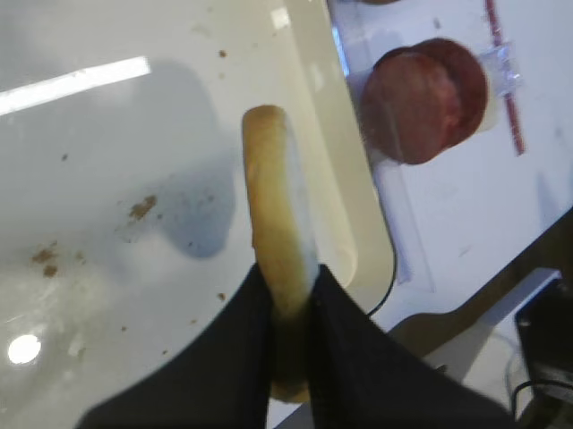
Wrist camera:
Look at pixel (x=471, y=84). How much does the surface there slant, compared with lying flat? 6 deg
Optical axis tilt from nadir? 34 deg
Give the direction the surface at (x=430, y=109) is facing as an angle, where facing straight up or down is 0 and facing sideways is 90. 89 deg
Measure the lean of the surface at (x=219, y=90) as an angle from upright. 88 deg
